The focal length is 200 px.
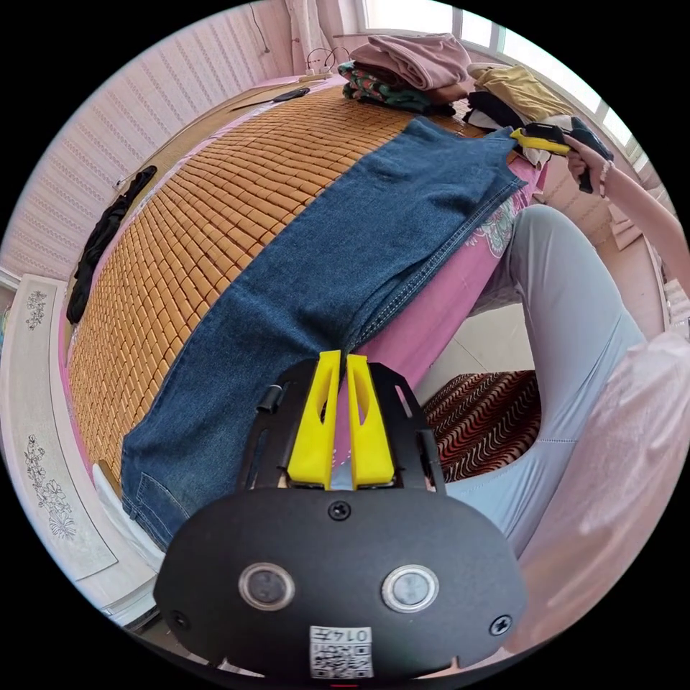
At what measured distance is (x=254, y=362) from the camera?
29.6 centimetres

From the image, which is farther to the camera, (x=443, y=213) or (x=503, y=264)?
(x=503, y=264)

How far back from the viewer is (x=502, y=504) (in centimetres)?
18.1

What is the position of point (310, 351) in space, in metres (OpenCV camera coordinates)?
(-0.056, -0.002, 0.295)

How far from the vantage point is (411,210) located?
31.0cm

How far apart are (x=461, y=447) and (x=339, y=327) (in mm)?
423

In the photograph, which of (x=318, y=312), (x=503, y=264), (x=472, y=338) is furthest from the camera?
(x=472, y=338)

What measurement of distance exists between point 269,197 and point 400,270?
361mm

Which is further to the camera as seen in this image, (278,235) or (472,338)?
(472,338)

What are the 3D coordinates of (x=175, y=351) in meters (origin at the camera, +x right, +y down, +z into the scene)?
(-0.349, -0.002, 0.321)

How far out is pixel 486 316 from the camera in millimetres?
976

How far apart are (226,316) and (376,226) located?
0.958 ft

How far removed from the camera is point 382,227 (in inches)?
12.17

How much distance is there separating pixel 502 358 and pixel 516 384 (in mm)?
651

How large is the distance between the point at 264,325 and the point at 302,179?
372mm

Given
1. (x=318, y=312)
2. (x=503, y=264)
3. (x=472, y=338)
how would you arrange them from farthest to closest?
(x=472, y=338), (x=503, y=264), (x=318, y=312)

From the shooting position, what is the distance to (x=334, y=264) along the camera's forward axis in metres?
0.308

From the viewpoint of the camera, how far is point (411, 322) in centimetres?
30.7

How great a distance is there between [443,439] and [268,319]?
54.6 cm

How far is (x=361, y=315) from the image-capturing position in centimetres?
29.3

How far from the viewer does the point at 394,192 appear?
0.317 meters

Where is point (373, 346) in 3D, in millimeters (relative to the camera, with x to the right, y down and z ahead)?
(36, -8, 299)
